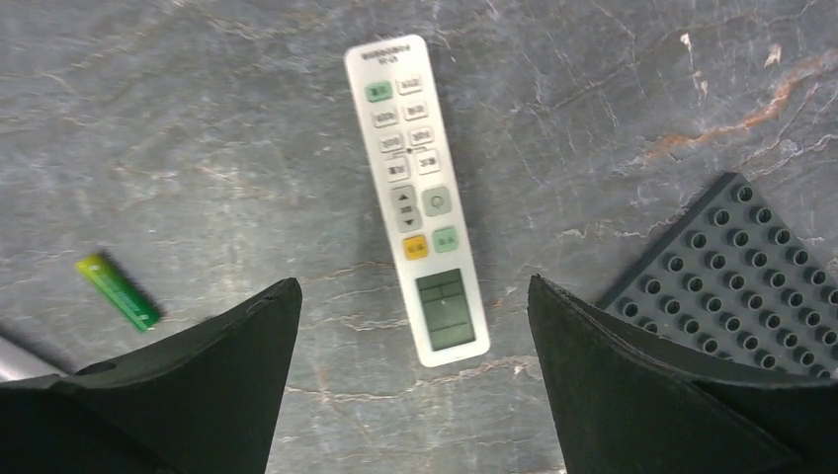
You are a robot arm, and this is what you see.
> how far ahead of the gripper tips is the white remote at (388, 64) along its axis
9.0 cm
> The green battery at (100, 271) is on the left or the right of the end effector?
left
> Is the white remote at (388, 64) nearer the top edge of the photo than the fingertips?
yes
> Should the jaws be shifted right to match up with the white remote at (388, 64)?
no
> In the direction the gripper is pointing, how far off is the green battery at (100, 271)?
3.1 cm
